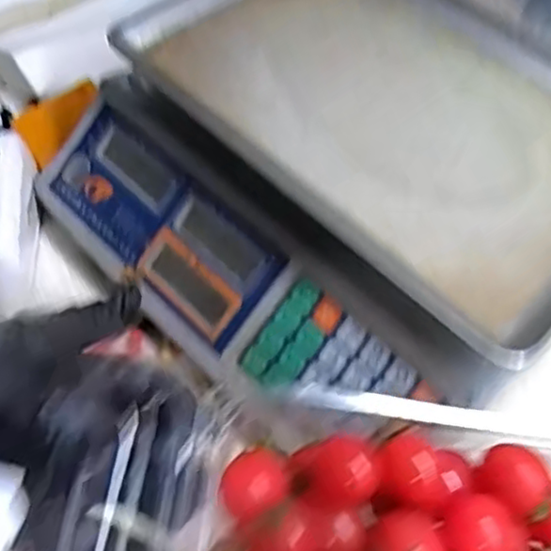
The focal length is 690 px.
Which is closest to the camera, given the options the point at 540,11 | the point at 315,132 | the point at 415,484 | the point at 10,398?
the point at 10,398

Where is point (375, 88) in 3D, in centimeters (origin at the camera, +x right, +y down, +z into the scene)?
(6.6, -12.4, 45.3)

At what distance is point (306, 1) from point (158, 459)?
355 mm

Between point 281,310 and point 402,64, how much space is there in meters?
0.19

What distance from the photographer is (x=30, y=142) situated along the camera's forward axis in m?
0.56

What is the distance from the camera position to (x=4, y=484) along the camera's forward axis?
23.5 centimetres

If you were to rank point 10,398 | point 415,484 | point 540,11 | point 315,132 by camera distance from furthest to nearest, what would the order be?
point 540,11
point 315,132
point 415,484
point 10,398

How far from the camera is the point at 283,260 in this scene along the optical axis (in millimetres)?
420

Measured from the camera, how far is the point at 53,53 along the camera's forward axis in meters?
0.57

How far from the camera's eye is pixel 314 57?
1.509 feet

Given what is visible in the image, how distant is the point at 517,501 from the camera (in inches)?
10.63

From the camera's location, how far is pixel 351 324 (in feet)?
1.31

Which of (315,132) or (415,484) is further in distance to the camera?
(315,132)

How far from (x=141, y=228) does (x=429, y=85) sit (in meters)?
0.22

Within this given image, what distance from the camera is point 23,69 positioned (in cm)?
56.8

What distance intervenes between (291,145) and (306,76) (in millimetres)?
57

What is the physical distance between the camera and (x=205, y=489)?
0.899ft

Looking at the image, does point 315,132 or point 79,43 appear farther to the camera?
point 79,43

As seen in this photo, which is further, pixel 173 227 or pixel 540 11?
pixel 540 11

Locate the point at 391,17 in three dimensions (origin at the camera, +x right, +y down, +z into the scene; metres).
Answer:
(0.086, -0.191, 0.502)

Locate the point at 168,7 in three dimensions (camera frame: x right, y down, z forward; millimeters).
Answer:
(-75, -188, 474)

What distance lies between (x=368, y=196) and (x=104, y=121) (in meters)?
0.20

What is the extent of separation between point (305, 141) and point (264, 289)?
0.310ft
